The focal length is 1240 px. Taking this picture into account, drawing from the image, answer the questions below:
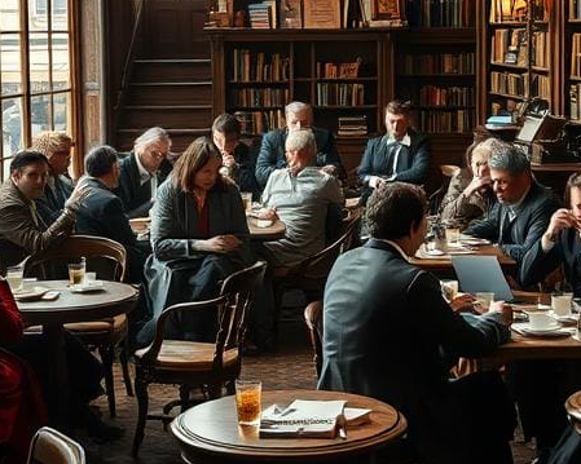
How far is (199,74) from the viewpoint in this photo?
486 inches

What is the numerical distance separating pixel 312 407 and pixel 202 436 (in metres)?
0.40

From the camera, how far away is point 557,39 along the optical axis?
30.6 feet

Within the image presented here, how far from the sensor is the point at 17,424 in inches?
198

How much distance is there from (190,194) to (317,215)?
4.21 feet

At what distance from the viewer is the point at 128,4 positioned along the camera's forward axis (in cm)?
1215

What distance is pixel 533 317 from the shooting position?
484 centimetres

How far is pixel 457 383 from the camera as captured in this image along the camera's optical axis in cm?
464

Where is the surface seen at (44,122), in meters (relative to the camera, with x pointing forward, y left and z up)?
(10.88, 2.17, 0.97)

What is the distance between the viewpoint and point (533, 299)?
5.37 meters

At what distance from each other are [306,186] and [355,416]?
4.42 metres

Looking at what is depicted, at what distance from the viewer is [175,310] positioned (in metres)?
5.83

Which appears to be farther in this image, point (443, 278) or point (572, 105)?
point (572, 105)

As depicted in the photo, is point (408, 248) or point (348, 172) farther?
point (348, 172)

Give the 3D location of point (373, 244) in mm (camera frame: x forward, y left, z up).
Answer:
(4343, -288, -44)

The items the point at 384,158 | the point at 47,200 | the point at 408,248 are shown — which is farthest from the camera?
the point at 384,158

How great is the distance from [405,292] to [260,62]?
786 centimetres

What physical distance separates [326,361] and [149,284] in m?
3.05

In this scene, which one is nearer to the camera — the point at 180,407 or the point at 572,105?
the point at 180,407

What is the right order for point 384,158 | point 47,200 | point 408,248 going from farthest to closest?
point 384,158, point 47,200, point 408,248

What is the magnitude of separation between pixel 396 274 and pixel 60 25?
773 centimetres

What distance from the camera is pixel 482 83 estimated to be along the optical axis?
38.3ft

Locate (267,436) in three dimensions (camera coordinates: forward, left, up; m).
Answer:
(3.63, 0.07, -0.59)
